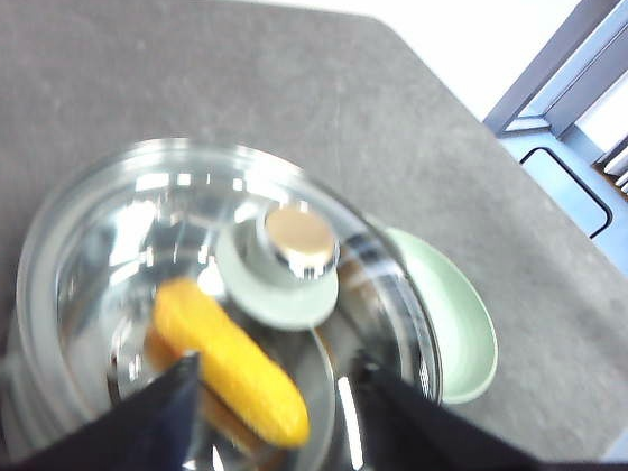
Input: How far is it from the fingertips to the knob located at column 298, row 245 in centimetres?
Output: 12.0 centimetres.
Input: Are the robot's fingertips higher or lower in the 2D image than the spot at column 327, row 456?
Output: Higher.
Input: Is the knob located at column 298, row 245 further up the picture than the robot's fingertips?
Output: Yes.
